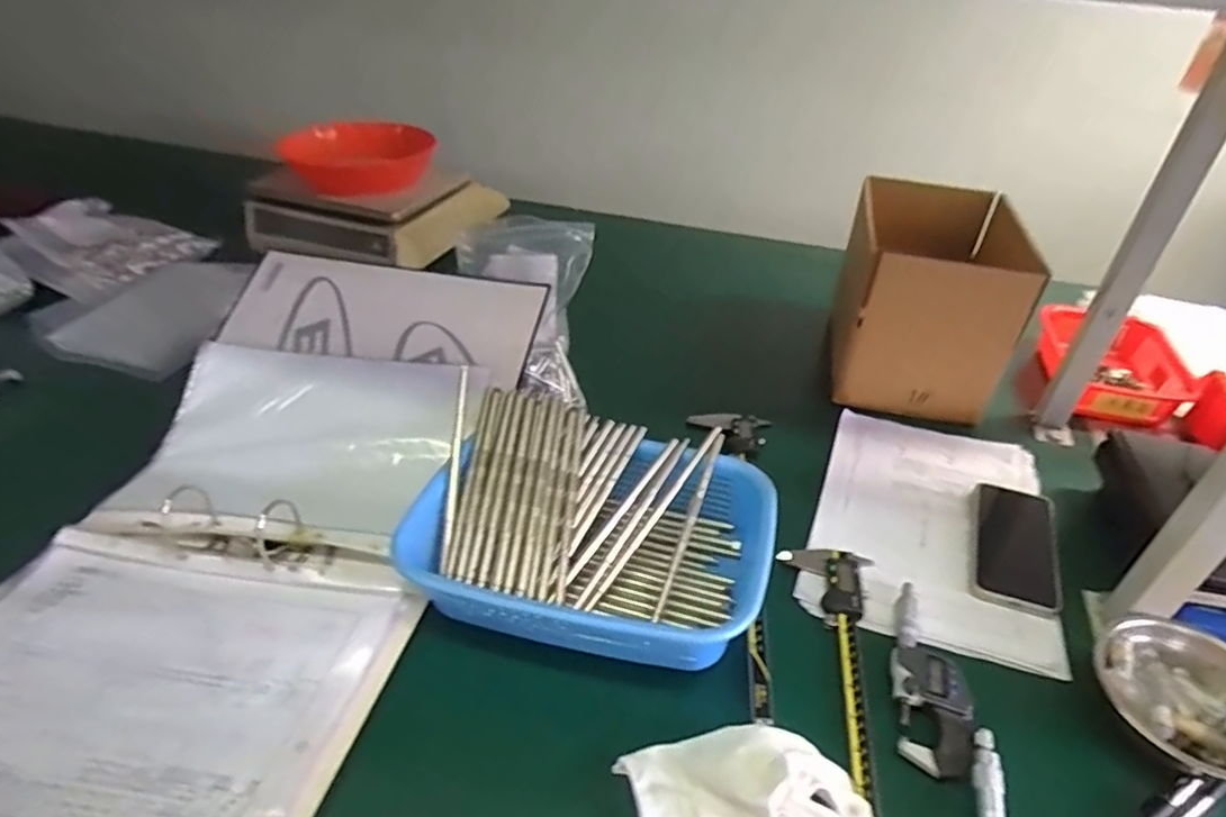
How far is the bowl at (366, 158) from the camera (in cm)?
97.6
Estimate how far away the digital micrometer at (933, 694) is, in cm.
51.4
